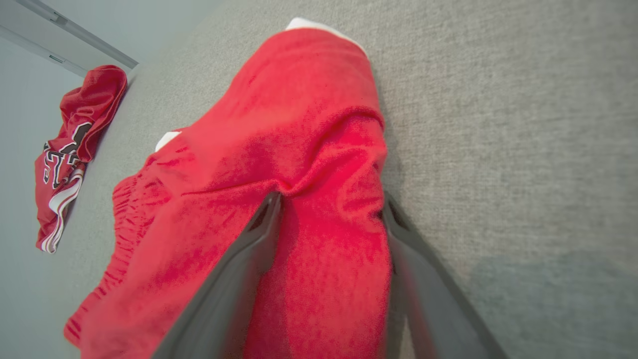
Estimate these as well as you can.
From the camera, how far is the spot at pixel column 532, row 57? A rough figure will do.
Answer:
Approximately 8cm.
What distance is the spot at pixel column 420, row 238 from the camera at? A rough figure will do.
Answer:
The spot at pixel column 420, row 238 sits about 8cm away.
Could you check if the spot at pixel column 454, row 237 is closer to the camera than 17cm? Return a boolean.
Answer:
true
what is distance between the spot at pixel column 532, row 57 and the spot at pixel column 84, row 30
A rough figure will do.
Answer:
Looks like 97cm.
